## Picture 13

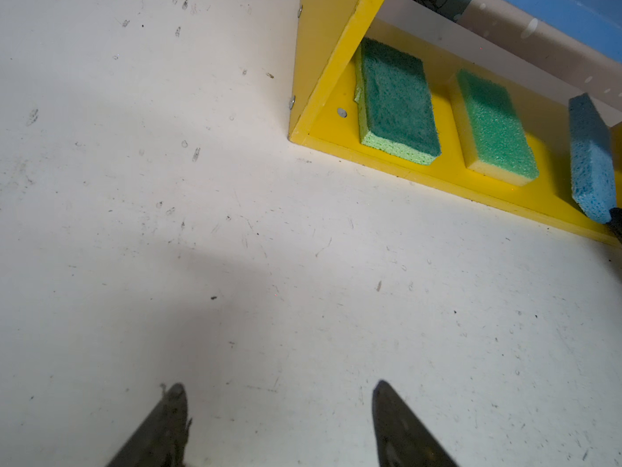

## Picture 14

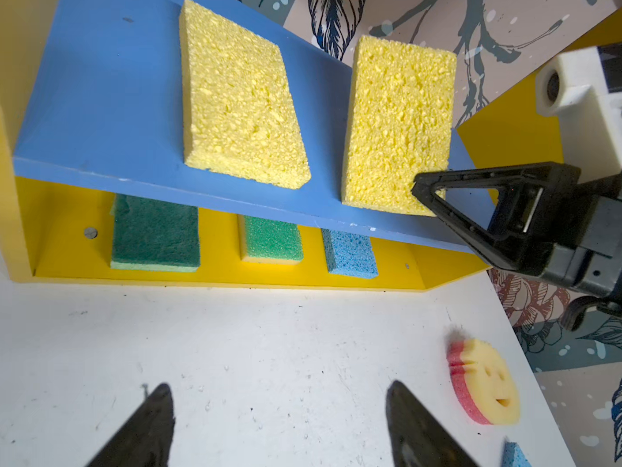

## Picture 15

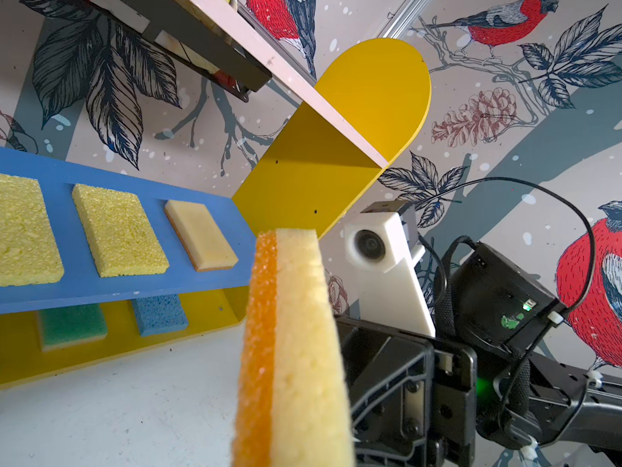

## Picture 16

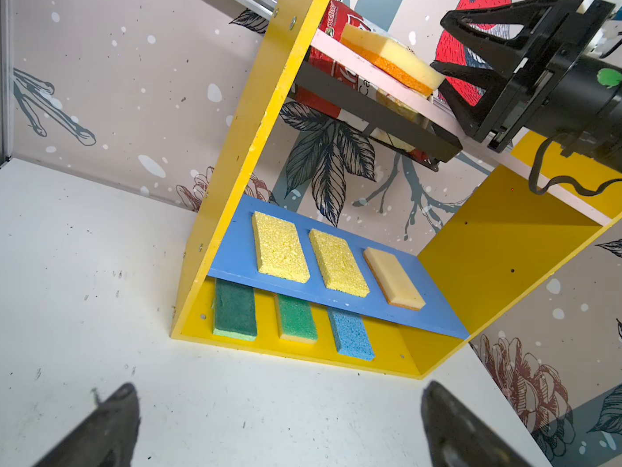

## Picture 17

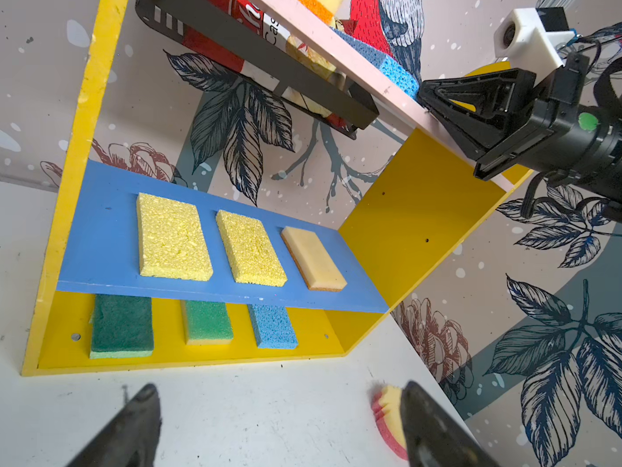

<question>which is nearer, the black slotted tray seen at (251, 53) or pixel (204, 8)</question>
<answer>pixel (204, 8)</answer>
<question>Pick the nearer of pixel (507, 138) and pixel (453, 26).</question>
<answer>pixel (507, 138)</answer>
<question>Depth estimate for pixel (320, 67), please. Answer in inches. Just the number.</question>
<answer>18.1</answer>
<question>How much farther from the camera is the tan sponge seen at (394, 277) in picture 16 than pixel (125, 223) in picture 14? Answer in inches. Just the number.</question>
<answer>12.6</answer>
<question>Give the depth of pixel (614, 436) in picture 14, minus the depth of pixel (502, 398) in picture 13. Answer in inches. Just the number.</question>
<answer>14.6</answer>
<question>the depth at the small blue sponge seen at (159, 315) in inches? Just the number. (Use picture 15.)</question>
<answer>17.6</answer>
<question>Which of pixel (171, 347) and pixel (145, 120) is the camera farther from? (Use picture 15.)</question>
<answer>pixel (145, 120)</answer>
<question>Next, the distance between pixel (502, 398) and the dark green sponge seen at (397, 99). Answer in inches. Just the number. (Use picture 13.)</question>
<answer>9.1</answer>
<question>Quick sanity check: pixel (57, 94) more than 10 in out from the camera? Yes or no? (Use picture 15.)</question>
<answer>Yes</answer>
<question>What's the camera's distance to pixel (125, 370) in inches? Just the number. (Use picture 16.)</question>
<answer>14.1</answer>
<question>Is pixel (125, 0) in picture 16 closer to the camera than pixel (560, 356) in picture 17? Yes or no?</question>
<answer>Yes</answer>
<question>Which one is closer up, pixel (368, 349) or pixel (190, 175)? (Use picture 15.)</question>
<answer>pixel (368, 349)</answer>
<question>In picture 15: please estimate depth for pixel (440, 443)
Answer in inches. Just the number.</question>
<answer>7.2</answer>
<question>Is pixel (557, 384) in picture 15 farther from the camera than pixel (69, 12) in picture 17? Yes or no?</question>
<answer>No</answer>
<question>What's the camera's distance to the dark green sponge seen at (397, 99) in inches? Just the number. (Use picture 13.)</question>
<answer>10.5</answer>
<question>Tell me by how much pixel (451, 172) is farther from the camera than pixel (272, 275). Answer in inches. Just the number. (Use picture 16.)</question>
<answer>17.5</answer>
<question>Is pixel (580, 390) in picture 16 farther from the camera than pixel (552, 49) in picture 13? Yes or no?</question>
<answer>Yes</answer>
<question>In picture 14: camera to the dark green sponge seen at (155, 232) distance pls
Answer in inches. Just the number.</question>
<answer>9.4</answer>
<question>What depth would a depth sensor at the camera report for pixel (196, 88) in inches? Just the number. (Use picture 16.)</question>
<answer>22.2</answer>
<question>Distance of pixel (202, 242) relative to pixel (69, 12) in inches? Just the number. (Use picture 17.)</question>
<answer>14.7</answer>
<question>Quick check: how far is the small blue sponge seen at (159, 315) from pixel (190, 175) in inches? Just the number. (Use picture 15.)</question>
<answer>15.9</answer>
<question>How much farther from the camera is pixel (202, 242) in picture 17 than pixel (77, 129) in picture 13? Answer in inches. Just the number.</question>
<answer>7.3</answer>
